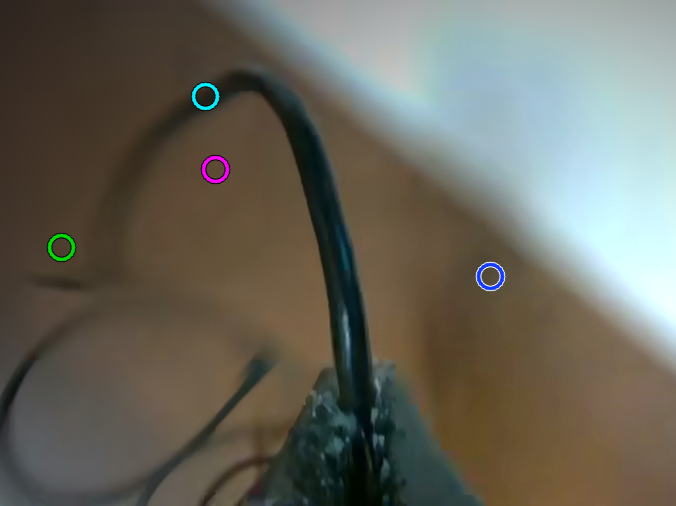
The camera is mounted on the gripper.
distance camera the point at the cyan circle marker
About 46 cm from the camera.
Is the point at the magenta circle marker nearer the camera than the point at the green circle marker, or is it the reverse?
the point at the green circle marker
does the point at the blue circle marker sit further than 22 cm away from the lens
Yep.
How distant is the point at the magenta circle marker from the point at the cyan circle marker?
Looks like 8 cm.
